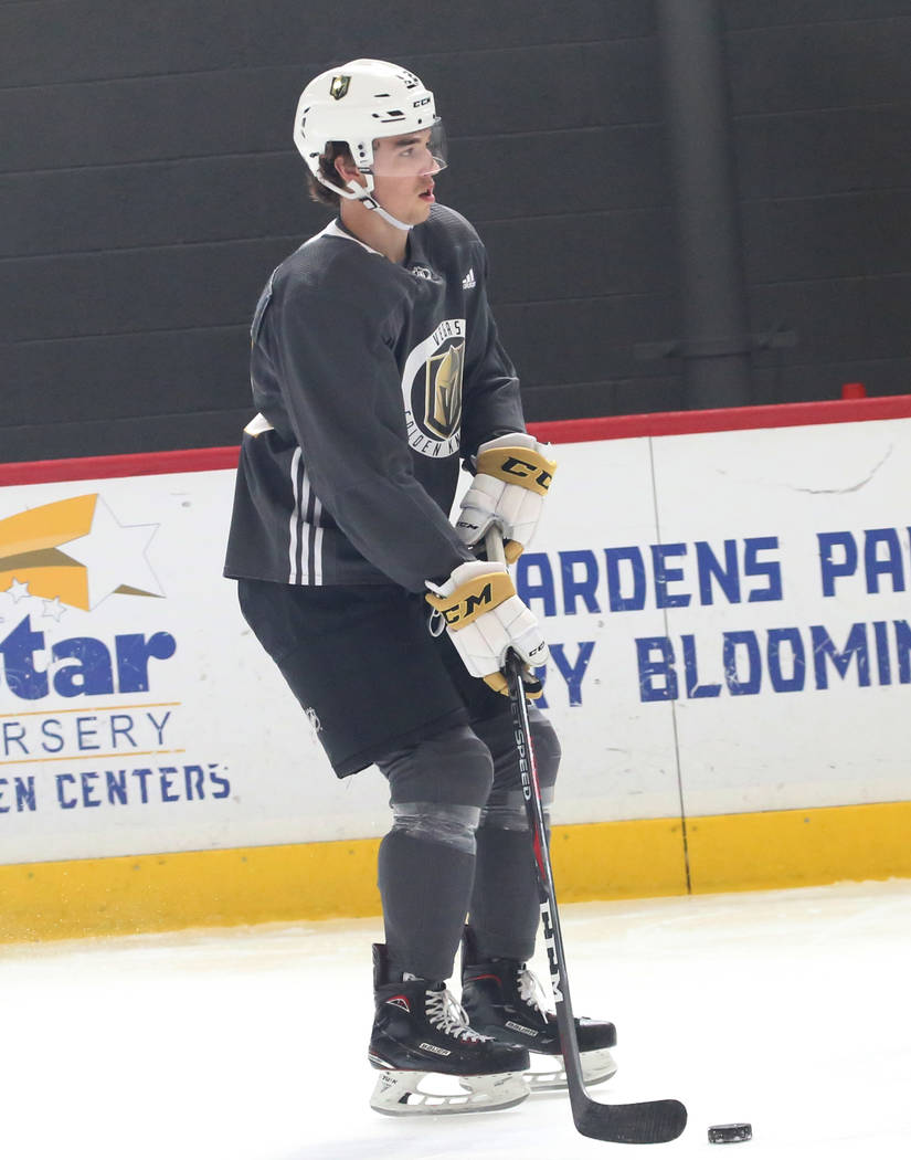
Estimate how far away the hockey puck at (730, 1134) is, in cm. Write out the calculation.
Edge pixels: (707, 1136), (752, 1132)
Physical span ≈ 8.0 cm
Span in pixels = √((752 - 707)² + (1136 - 1132)²) = 45 px
Focal length ≈ 10610 px
Depth = focal length · physical span / span in pixels = 10610 · 8.0 / 45 = 1886.2 cm
